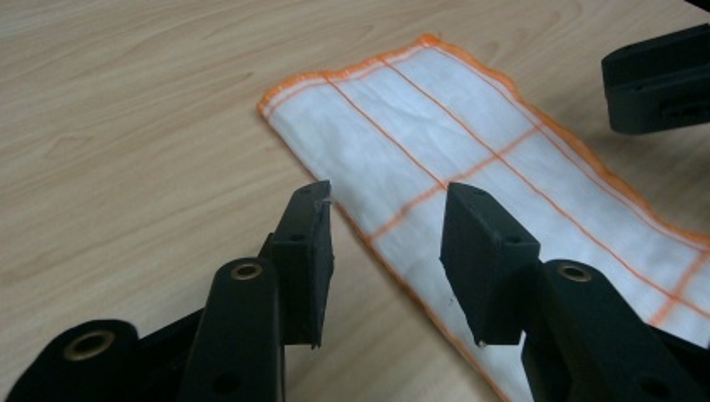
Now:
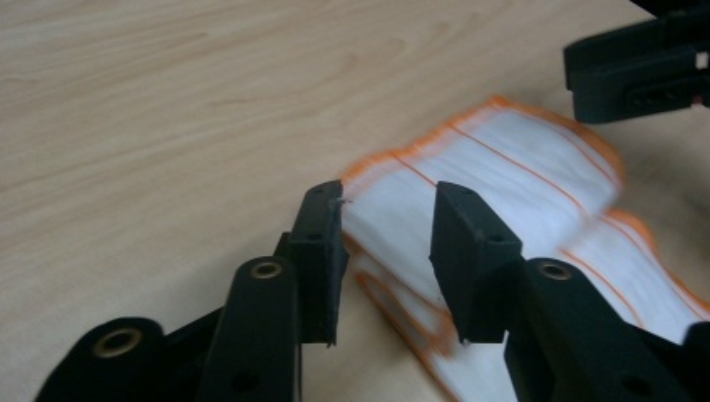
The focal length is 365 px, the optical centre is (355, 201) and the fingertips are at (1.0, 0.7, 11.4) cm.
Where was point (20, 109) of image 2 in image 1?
[78, 169]
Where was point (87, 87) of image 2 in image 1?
[141, 140]
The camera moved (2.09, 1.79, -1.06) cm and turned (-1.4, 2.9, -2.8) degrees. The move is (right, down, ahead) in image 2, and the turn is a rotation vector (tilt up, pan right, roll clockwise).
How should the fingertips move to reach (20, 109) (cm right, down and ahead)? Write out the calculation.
Same point in image 1: (78, 169)
Lens distortion: small
With the camera's turn undone = (78, 169) rotated by (1.4, -2.9, 2.8) degrees = (49, 144)
Disparity in y = 144 − 109 = 35 px
Pixels from centre = 144 − 201 = -57 px
Depth = (focal length × move down − pixels from centre × move ahead) / disparity = (365 × 1.79 − (-57) × (-1.06)) / 35 = (653.35 − 60.42) / 35 = 592.93 / 35 = 16.9 cm
Right of the camera = (x − centre x) × depth / focal length = (20 − 355) × 16.9 / 365 = -15.5 cm
Down from the camera = (y − centre y) × depth / focal length = (109 − 201) × 16.9 / 365 = -4.3 cm
Offset = (right, down, depth) − fingertips = (-15.5, -4.3, 16.9) − (1.0, 0.7, 11.4) = (-16.5, -5.0, 5.5) cm
If I closed now, would that point be between the fingertips? no
